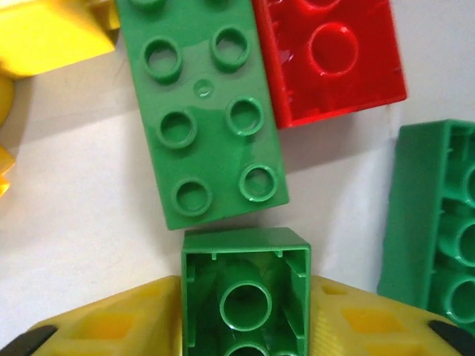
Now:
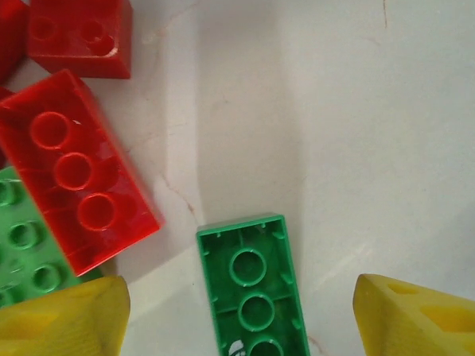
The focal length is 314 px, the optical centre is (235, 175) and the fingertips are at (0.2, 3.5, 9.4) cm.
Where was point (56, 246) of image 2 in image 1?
[262, 80]
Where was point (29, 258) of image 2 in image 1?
[224, 84]
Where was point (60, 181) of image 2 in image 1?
out of view
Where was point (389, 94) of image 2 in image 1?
out of view
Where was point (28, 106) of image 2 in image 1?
out of view
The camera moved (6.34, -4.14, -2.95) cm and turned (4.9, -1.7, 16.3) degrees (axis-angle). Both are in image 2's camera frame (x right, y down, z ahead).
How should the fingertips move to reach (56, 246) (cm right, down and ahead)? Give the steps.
In image 1: (262, 80)
Lens distortion: small
Without the rotation = (262, 80) rotated by (-4.9, 1.7, -16.3) degrees = (247, 103)
Shift in x = 247 - 56 = 191 px
Pixels from centre = 247 - 235 = 12 px
Depth = (focal length * move right - pixels from centre * move ahead) / shift = (314 * 6.34 - 12 * (-2.95)) / 191 = (1990.76 - (-35.4)) / 191 = 2026.16 / 191 = 10.6 cm
Right of the camera = (x - centre x) * depth / focal length = (56 - 235) * 10.6 / 314 = -6.0 cm
Down from the camera = (y - centre y) * depth / focal length = (246 - 175) * 10.6 / 314 = 2.4 cm
From the fingertips = (right, down, depth) - fingertips = (-6.0, 2.4, 10.6) - (0.2, 3.5, 9.4) = (-6.2, -1.1, 1.2) cm
Is that point where the fingertips would close? no
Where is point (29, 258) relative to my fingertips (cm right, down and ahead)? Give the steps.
In image 1: (224, 84)
Lens distortion: small
Without the rotation = (224, 84) rotated by (-4.9, 1.7, -16.3) degrees = (213, 117)
Shift in x = 213 - 29 = 184 px
Pixels from centre = 213 - 235 = -22 px
Depth = (focal length * move right - pixels from centre * move ahead) / shift = (314 * 6.34 - (-22) * (-2.95)) / 184 = (1990.76 - 64.9) / 184 = 1925.86 / 184 = 10.5 cm
Right of the camera = (x - centre x) * depth / focal length = (29 - 235) * 10.5 / 314 = -6.9 cm
Down from the camera = (y - centre y) * depth / focal length = (258 - 175) * 10.5 / 314 = 2.8 cm
From the fingertips = (right, down, depth) - fingertips = (-6.9, 2.8, 10.5) - (0.2, 3.5, 9.4) = (-7.1, -0.7, 1.1) cm
Is that point where the fingertips would close? no
